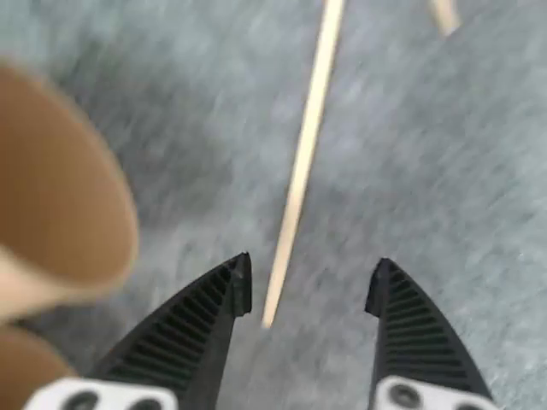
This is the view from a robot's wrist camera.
Give the depth of pixel (453,339) relative to the camera.
Answer: Approx. 90 mm.
Which object, pixel (104,319) or pixel (126,87), has more distance to the camera?
Answer: Pixel (104,319).
What's the camera depth reading for pixel (191,243)?
Answer: Approx. 155 mm.
I'm wondering how far pixel (191,243) is from pixel (453,339).
Answer: Approx. 99 mm.
I need to know: is pixel (377,75) over 80 mm from the camera? Write 1 for yes and 0 for no.
Answer: 1
